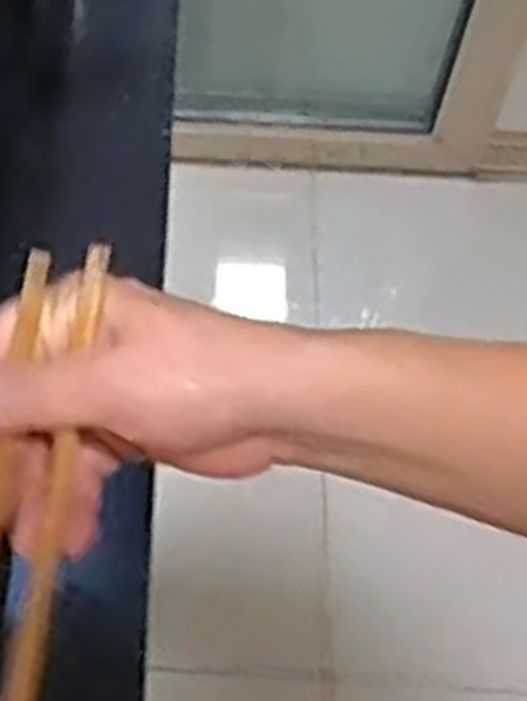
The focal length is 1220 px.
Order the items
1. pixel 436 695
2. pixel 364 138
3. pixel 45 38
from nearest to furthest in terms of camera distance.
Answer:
pixel 45 38, pixel 436 695, pixel 364 138

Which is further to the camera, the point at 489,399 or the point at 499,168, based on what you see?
the point at 499,168

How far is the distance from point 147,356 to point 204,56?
126.5cm

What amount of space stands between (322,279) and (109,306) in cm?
145.1

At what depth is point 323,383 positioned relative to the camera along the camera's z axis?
40.9 centimetres

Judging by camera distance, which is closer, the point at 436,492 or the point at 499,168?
the point at 436,492

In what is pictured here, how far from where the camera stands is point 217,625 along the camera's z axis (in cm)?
128.4

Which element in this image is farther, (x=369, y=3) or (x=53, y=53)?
(x=369, y=3)

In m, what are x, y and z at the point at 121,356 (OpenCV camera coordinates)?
(-0.047, 0.002, 0.400)

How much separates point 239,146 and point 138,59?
86.3cm

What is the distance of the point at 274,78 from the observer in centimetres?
165.7

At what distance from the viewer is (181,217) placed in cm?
172.6

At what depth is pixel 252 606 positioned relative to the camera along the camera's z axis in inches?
50.79

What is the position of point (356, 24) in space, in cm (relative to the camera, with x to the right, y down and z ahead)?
(13.4, -45.9, 169.8)

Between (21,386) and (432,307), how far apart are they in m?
1.549

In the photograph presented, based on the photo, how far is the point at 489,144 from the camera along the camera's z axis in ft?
5.439

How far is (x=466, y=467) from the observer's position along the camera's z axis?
0.421 m

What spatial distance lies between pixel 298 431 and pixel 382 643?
93.1cm

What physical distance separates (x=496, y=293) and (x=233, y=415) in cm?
152.5

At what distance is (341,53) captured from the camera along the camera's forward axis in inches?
66.50

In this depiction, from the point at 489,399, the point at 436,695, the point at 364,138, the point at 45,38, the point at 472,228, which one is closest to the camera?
the point at 489,399

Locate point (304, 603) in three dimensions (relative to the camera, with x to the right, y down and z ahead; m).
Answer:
(0.039, 0.252, 1.294)

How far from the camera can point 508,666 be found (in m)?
1.300
